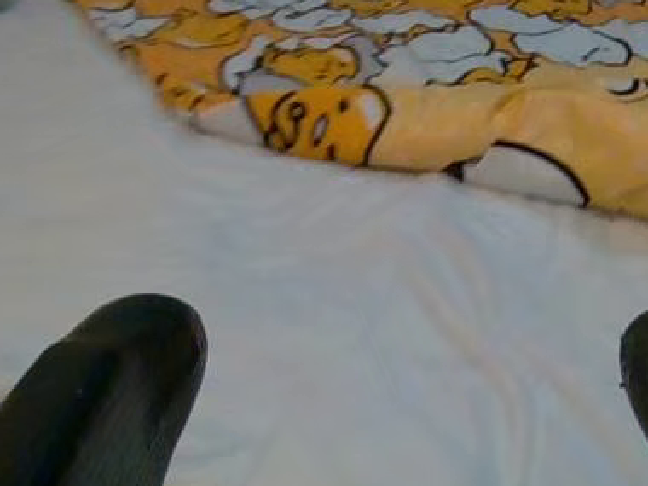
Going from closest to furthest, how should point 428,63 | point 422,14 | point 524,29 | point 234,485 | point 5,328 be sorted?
1. point 234,485
2. point 5,328
3. point 428,63
4. point 524,29
5. point 422,14

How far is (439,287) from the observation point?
0.394 m

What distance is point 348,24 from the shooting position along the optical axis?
0.798m

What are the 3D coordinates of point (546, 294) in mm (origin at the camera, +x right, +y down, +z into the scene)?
(126, 29, 383)

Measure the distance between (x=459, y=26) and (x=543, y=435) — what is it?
1.901 ft

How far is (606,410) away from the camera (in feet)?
1.032

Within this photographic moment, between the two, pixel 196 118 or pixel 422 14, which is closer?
pixel 196 118

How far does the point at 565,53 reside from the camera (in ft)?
2.235

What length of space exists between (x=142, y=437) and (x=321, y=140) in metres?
0.460

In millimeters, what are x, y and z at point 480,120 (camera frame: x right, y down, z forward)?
(109, -85, 479)

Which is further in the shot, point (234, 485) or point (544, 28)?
point (544, 28)

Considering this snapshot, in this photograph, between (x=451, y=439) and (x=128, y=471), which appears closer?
(x=128, y=471)

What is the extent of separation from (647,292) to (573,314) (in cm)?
4.9

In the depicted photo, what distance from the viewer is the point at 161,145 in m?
0.577

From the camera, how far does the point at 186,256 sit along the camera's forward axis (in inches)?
17.35

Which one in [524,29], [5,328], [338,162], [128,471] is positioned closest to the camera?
[128,471]

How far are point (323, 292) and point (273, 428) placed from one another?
0.343 ft

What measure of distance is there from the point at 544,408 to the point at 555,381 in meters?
0.019

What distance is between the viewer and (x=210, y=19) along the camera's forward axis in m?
0.844

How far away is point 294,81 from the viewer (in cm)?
64.7

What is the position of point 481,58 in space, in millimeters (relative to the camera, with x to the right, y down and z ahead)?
(157, -182, 680)

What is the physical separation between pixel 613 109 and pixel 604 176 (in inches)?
1.85

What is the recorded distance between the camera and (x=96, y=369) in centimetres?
7.3
